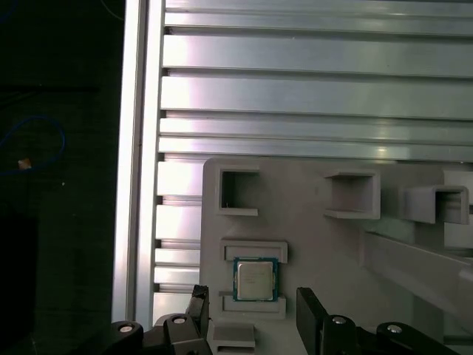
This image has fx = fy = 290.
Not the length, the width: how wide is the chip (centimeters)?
3.6

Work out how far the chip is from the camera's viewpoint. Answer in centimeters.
24.5

